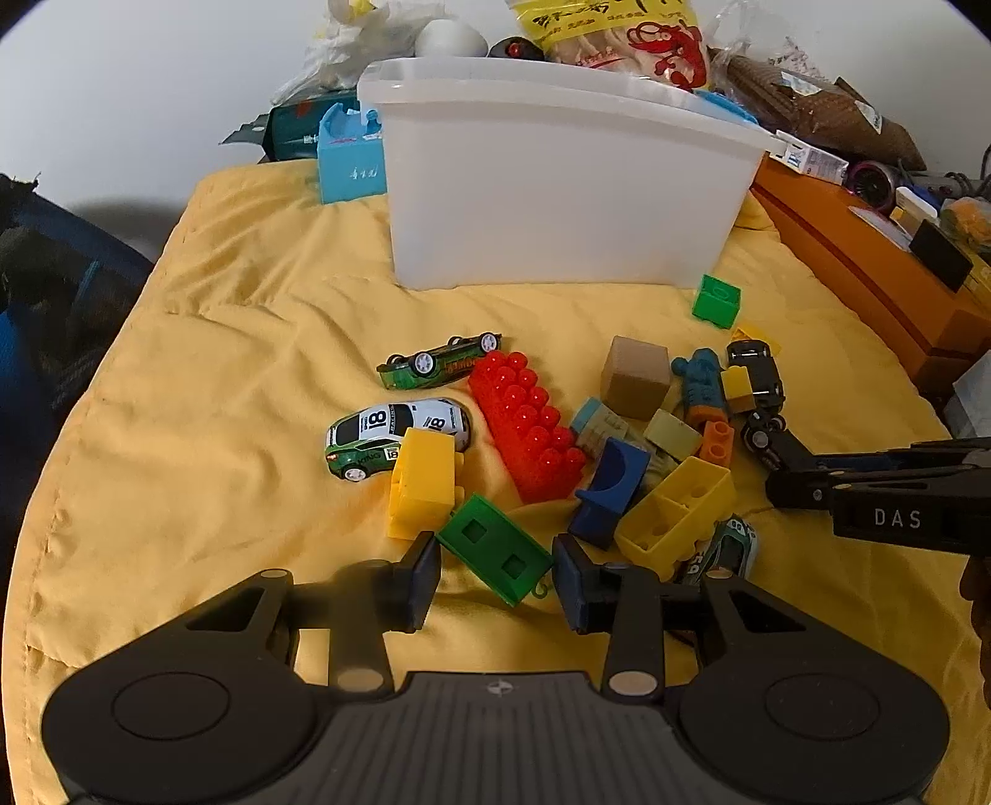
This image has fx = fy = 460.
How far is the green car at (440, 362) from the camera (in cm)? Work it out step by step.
Physical span ~ 6.4 cm
Endpoints: (381, 381), (502, 344)
Span in the image = sqrt((502 - 381)**2 + (381 - 344)**2) = 127 px
Distance from the camera = focal length * physical span / span in the image = 460 * 6.4 / 127 = 23.2 cm
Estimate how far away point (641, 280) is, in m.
0.316
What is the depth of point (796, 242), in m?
0.411
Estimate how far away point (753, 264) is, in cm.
37.2
